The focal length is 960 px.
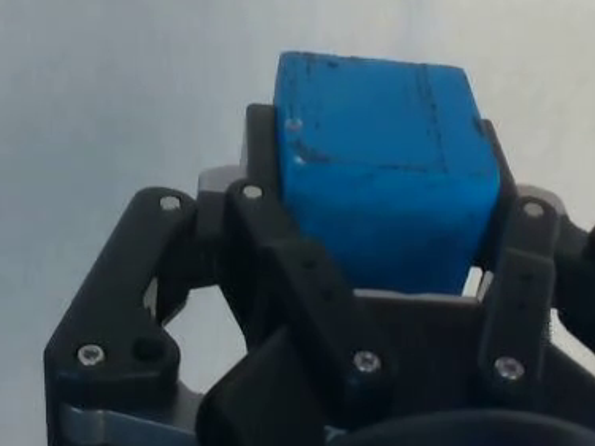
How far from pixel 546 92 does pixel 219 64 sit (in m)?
0.145

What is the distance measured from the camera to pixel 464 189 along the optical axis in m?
0.186

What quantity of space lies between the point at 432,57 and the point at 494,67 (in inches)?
1.07

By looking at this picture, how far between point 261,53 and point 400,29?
0.060 m

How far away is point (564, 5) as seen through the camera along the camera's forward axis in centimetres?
41.3

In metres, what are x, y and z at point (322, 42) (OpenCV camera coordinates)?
(0.011, -0.078, 0.424)

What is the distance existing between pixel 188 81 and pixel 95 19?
4.8 cm

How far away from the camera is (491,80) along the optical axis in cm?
43.4

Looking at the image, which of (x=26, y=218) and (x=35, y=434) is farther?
(x=35, y=434)

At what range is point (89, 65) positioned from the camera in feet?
1.416

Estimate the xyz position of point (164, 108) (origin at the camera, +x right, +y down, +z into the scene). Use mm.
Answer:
(-61, -52, 445)

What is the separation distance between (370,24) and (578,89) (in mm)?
97

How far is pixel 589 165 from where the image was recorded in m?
0.462

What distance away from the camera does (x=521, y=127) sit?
45.0cm

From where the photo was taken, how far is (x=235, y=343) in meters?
0.540

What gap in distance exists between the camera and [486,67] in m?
0.430

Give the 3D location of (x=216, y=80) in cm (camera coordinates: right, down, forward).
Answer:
(-3.6, -6.4, 43.5)

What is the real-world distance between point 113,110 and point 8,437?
259mm

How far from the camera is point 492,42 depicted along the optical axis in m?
0.423
